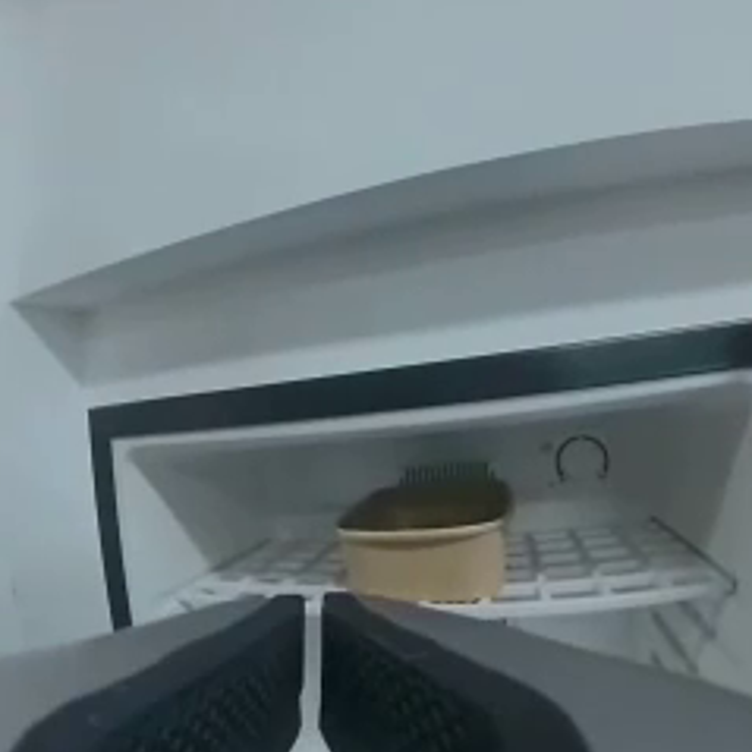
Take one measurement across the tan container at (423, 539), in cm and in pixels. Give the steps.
Physical size ≈ 9.7 cm
Edge pixels: (341, 541), (501, 541)
Apparent size = 501 - 341 = 160 px
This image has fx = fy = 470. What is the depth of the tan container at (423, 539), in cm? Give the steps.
Distance = focal length × physical size / apparent size = 470 × 9.7 / 160 = 28.5 cm
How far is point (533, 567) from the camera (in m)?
0.311
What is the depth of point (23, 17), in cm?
82.2
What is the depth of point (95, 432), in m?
0.305
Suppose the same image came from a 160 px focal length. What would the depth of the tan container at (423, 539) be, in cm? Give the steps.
Distance = focal length × physical size / apparent size = 160 × 9.7 / 160 = 9.7 cm
